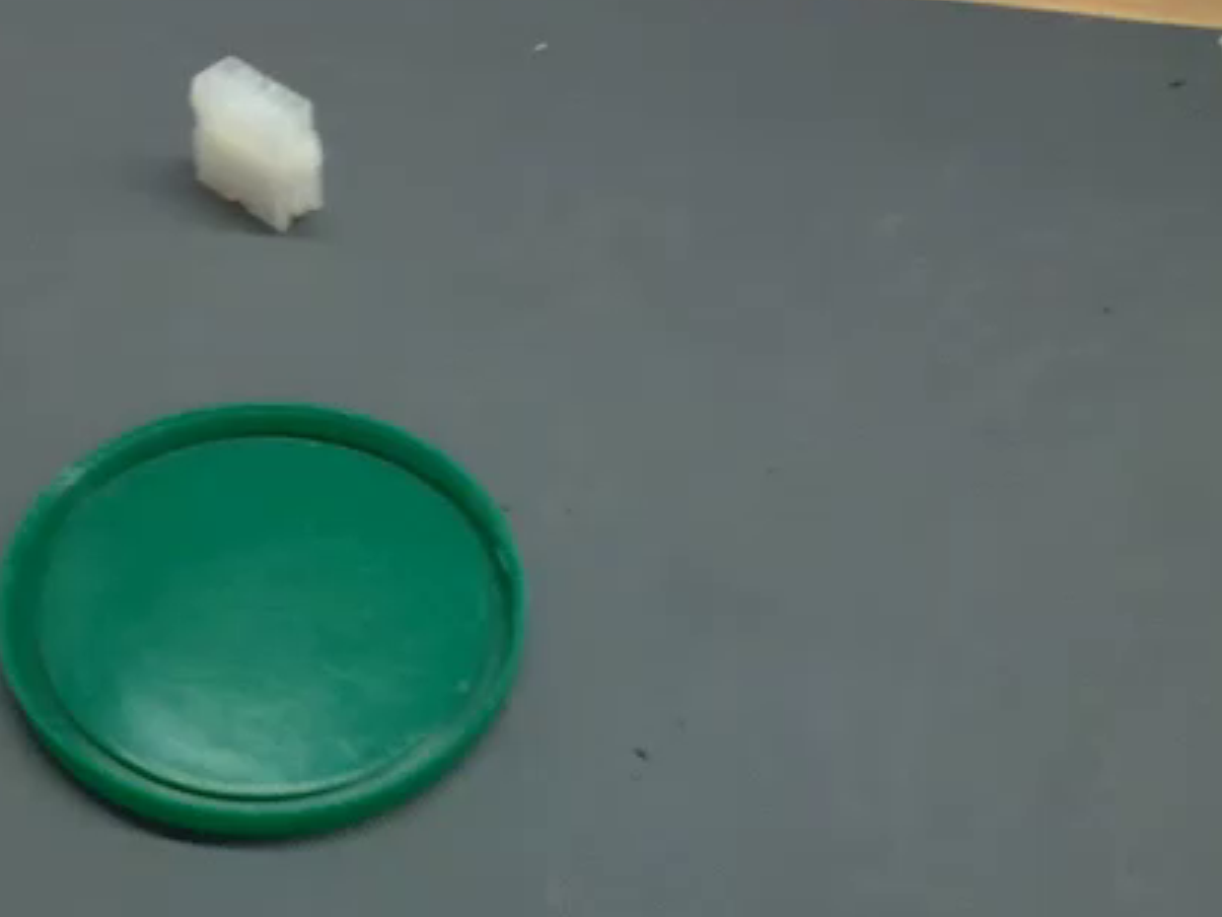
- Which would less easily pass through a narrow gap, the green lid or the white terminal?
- The green lid.
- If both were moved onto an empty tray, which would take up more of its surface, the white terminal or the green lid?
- The green lid.
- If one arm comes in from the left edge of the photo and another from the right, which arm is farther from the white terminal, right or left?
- Right.
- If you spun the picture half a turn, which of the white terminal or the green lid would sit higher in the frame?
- The green lid.
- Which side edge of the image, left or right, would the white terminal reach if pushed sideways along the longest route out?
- Right.
